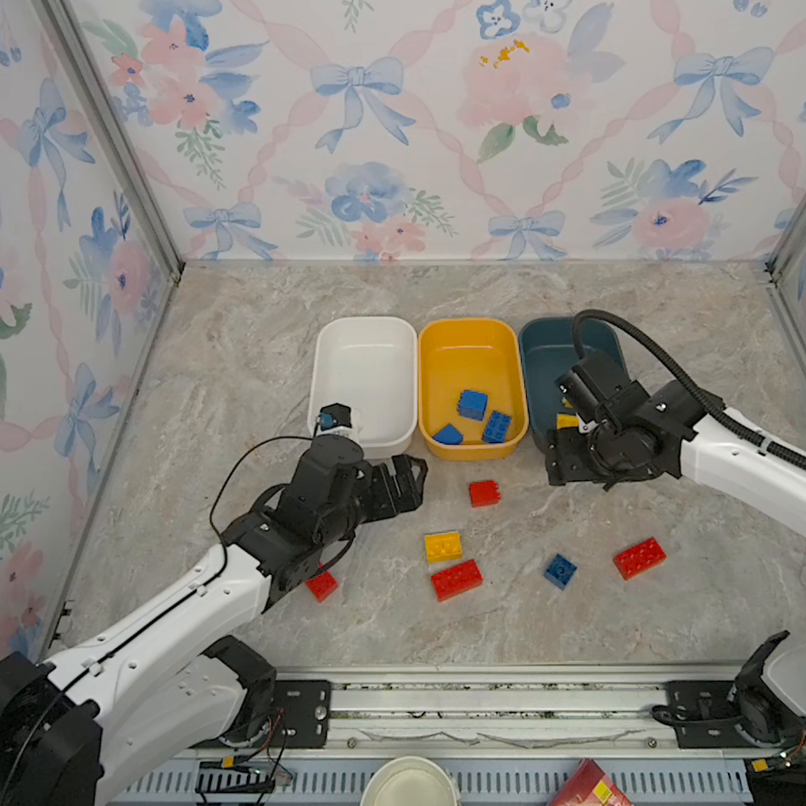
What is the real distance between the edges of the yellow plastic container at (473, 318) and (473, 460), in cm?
24.1
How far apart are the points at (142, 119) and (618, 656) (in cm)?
105.8
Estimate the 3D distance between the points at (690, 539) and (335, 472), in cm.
54.5
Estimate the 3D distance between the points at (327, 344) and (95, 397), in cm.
37.2
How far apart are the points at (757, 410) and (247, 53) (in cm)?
97.5
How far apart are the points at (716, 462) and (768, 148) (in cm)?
73.9
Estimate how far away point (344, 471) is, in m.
0.646
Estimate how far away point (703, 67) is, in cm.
96.9
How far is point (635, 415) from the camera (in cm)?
59.3
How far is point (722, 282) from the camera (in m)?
1.211
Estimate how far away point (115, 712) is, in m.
0.437
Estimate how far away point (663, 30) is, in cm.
92.2
